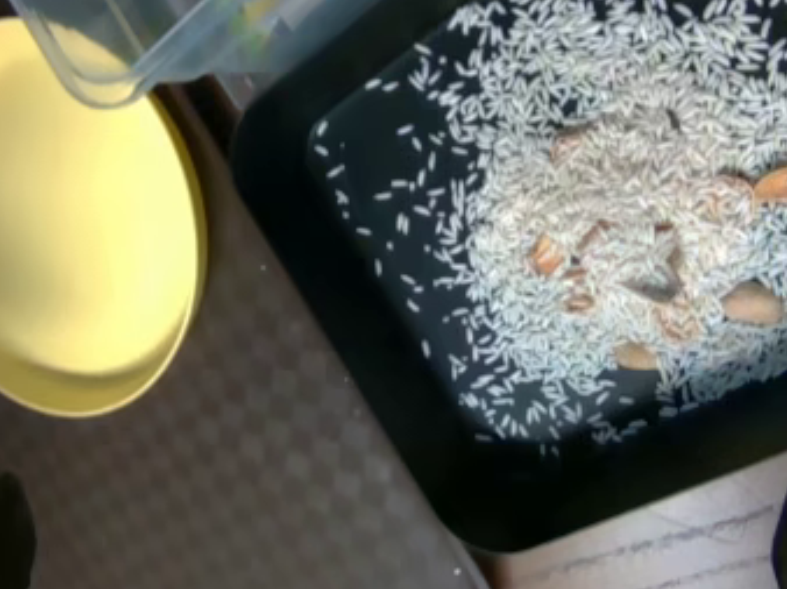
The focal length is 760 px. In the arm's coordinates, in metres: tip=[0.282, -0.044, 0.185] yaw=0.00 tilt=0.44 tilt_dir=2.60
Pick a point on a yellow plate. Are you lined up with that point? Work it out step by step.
Yellow plate: pixel (52, 208)
Going straight down, the gripper lands at: (599, 261)
Gap right in the picture ~ -0.258 m
Gap up in the picture ~ 0.004 m
Picture right, in the arm's axes = (cos(yaw), sin(yaw)) = (cos(0.00), sin(0.00)) = (1.000, 0.000)
Picture up, in the arm's axes = (-sin(yaw), cos(yaw)) = (0.000, 1.000)
Move = gap right * picture right + gap up * picture up = -0.258 * (1.000, 0.000) + 0.004 * (0.000, 1.000) = (-0.258, 0.004) m
Target = tip + move = (0.282, -0.044) + (-0.258, 0.004) = (0.024, -0.040) m
Length of the move = sqrt((-0.258)**2 + 0.004**2) = 0.258 m
Lined up (within 0.02 m)? 0.258 >= 0.02, so no
